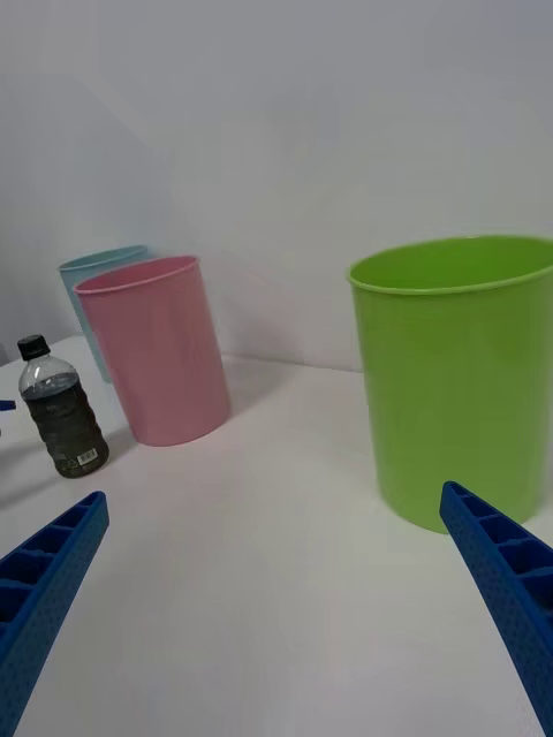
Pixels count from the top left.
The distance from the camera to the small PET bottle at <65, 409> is 51.2 cm.
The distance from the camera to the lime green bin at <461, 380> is 30.1 cm.
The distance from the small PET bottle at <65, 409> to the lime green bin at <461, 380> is 41.9 cm.
